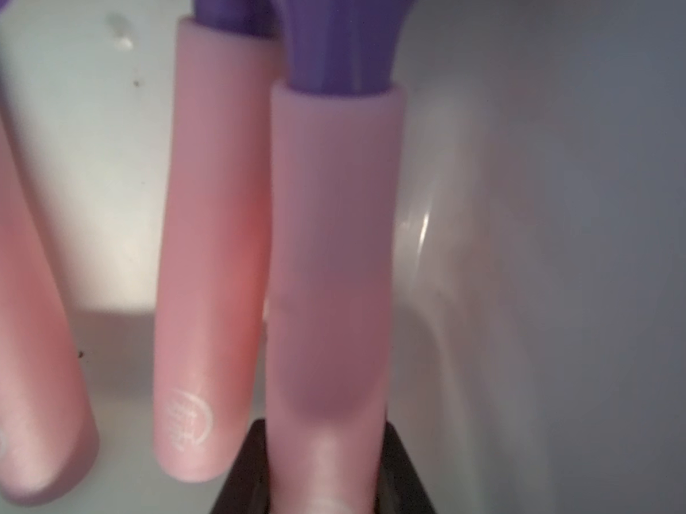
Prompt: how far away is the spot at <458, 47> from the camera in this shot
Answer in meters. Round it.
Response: 0.07 m

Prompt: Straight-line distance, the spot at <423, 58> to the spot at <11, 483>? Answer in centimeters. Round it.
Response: 14 cm

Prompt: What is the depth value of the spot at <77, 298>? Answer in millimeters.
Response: 107 mm

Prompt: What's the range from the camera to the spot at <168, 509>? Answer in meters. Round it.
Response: 0.11 m

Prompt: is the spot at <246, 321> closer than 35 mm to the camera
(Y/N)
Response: N

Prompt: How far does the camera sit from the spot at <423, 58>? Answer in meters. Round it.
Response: 0.07 m

